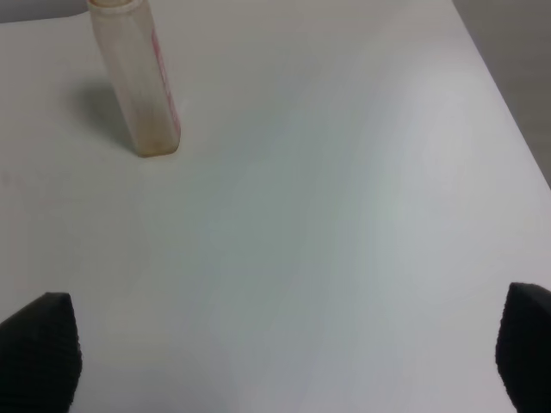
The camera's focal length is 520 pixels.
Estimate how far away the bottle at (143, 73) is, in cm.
39.7
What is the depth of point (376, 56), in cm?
54.9
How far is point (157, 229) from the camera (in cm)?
41.6
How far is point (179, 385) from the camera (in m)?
0.337
